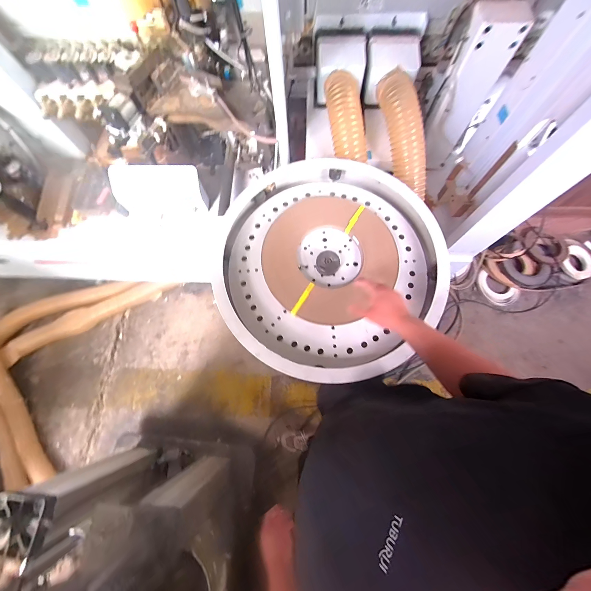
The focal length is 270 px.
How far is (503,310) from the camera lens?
1.559m

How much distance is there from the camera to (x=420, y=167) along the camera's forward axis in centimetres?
90.3

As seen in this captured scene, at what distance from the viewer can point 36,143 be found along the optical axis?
1228 mm

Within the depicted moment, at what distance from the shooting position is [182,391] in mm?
1534

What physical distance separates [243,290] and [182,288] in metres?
1.108

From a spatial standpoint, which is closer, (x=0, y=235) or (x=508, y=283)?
(x=0, y=235)

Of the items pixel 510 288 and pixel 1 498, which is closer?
pixel 1 498

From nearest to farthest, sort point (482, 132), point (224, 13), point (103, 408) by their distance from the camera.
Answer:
point (224, 13), point (482, 132), point (103, 408)

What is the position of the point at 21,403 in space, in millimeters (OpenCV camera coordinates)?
(-1541, 605, 1516)

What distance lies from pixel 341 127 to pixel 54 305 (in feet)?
6.352

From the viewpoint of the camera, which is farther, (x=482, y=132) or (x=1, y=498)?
(x=482, y=132)

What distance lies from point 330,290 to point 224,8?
103.6cm

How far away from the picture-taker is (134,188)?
3.836 feet

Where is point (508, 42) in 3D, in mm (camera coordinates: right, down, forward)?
(714, -850, 881)

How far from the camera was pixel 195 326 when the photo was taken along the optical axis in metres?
1.684

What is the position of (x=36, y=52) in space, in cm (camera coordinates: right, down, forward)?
(-100.2, -94.4, 103.3)

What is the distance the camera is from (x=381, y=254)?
772mm

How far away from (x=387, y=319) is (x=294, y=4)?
32.37 inches

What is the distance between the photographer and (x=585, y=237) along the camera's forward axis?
1494 millimetres

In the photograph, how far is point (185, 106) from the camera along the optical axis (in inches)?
41.20

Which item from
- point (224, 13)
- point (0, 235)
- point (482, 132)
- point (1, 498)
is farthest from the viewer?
point (0, 235)

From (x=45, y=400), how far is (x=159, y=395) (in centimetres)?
68.2

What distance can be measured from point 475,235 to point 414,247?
1.742 feet
